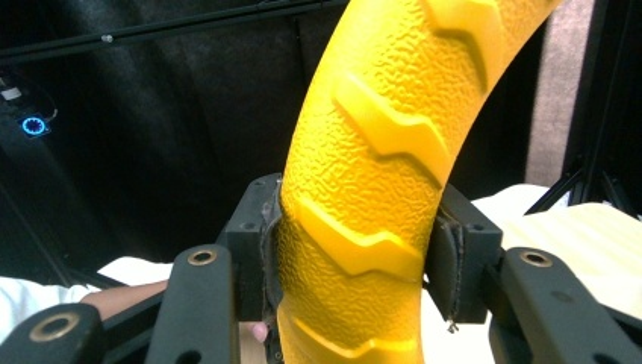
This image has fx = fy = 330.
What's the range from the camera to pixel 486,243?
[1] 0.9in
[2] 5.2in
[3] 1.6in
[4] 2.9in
[4] 2.9in
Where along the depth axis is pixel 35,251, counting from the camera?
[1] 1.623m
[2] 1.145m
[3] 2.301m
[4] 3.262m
[2] 1.145m
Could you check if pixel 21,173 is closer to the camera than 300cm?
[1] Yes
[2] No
[1] Yes
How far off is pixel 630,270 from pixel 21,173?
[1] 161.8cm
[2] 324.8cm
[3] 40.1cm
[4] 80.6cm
[1] 161.8cm
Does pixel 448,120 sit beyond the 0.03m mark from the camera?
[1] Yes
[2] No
[1] Yes
